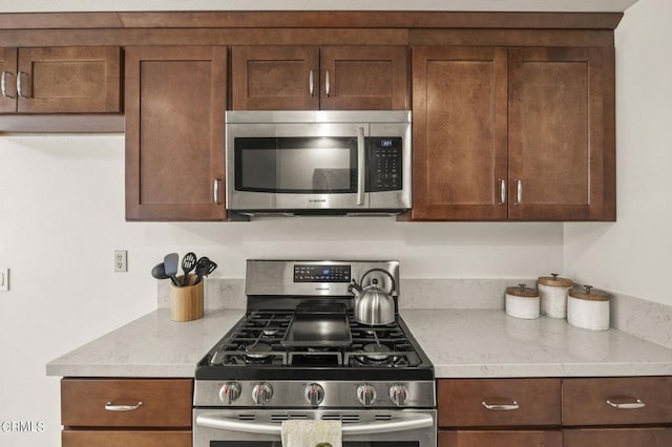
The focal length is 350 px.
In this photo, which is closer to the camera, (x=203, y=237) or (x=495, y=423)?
(x=495, y=423)

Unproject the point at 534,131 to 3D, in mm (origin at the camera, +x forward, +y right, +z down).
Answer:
(1535, 884, -408)

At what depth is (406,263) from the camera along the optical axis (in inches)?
74.3

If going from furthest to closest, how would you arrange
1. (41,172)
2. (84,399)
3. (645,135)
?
(41,172) → (645,135) → (84,399)

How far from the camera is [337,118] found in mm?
1493

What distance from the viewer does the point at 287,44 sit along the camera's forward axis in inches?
60.1

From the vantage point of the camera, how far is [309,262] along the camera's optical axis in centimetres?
179

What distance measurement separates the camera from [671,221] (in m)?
1.31

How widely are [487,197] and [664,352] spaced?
0.84 metres

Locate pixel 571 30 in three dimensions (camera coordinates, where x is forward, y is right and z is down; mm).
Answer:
(1546, 1055, -862)

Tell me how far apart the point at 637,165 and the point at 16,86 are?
2691mm

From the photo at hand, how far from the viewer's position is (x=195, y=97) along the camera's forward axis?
5.01ft

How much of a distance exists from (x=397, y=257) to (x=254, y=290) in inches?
30.7

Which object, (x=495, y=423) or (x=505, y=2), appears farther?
(x=505, y=2)

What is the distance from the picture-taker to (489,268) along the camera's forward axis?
1890 millimetres

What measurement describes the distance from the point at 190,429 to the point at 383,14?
1764 millimetres

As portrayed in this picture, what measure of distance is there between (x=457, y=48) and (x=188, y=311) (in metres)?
1.73

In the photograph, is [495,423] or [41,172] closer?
[495,423]

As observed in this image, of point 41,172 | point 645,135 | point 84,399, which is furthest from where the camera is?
point 41,172

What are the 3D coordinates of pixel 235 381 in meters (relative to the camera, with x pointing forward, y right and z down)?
(1.13, -0.33, 0.52)

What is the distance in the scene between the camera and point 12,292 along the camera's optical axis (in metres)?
1.90

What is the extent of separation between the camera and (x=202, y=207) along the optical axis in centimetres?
154

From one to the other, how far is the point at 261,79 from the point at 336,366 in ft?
4.02
